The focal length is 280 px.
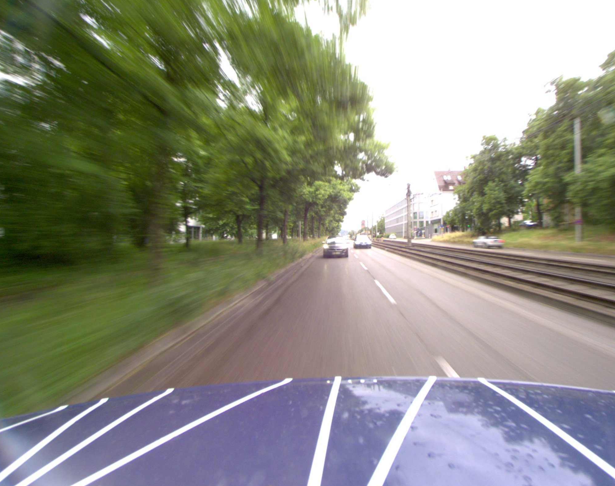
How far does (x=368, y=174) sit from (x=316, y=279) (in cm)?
546

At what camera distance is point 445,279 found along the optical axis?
375 inches

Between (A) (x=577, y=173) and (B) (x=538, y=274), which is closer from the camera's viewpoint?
(B) (x=538, y=274)

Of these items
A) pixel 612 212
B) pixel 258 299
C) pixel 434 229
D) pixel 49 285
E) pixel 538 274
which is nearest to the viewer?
pixel 258 299

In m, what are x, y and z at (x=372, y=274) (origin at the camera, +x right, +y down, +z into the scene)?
(2.72, 1.28, 11.22)

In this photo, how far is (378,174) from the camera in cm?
1252

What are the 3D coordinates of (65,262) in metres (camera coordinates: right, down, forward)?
(-8.91, 0.72, 11.59)

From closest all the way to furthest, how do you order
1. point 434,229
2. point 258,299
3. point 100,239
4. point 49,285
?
point 258,299 < point 49,285 < point 100,239 < point 434,229

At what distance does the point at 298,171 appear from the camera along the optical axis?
1022 cm

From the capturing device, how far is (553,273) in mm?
10022

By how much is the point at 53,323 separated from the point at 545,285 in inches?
453

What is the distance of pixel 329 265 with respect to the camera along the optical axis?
586 inches

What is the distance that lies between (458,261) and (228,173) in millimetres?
13037

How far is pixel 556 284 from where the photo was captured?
781 centimetres

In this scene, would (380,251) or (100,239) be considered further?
(380,251)

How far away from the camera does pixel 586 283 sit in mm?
7836

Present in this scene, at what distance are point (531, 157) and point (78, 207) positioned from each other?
165 feet

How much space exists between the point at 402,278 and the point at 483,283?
2.77m

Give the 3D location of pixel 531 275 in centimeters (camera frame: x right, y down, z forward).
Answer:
(789, 115, 898)

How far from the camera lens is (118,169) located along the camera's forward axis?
4.36m

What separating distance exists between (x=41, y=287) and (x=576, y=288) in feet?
48.7

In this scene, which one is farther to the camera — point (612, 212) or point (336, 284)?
point (612, 212)

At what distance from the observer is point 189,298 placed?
4.87 metres
